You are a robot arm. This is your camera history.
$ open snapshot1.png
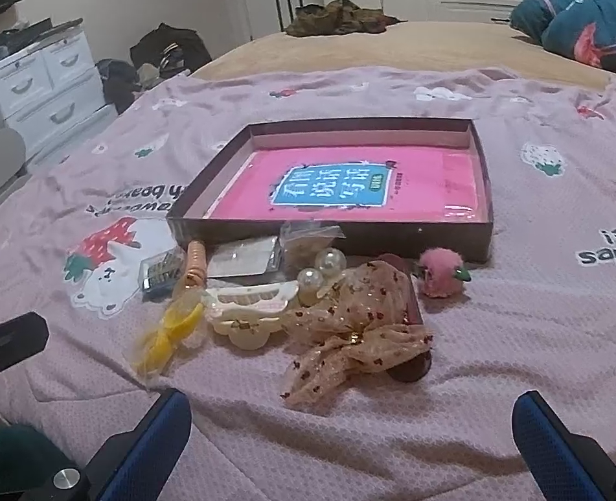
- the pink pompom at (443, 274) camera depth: 271 mm.
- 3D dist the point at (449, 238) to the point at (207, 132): 468 mm.
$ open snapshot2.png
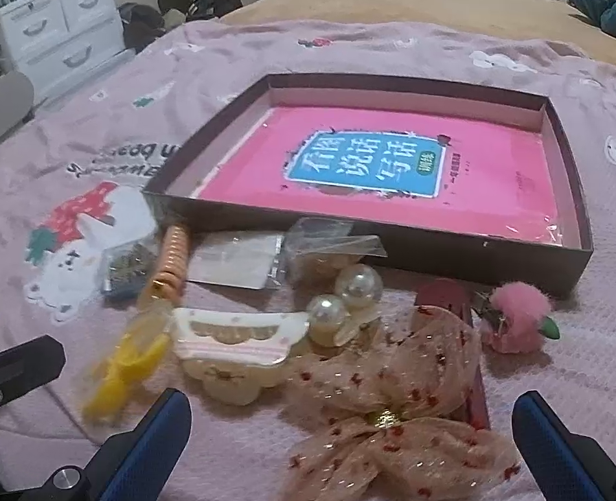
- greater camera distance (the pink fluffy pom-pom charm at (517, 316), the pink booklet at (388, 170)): The pink booklet.
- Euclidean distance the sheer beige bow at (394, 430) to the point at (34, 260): 328 mm.
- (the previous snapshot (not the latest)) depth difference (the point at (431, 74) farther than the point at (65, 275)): 292 mm.
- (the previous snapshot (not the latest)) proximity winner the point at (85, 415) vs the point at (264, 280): The point at (85, 415).
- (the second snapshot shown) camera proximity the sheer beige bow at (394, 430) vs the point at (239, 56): The sheer beige bow at (394, 430).
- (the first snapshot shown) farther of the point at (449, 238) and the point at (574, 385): The point at (449, 238).
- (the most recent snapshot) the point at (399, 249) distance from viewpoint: 226 mm.
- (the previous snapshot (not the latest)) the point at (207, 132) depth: 630 mm.
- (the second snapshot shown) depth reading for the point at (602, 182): 268 mm.
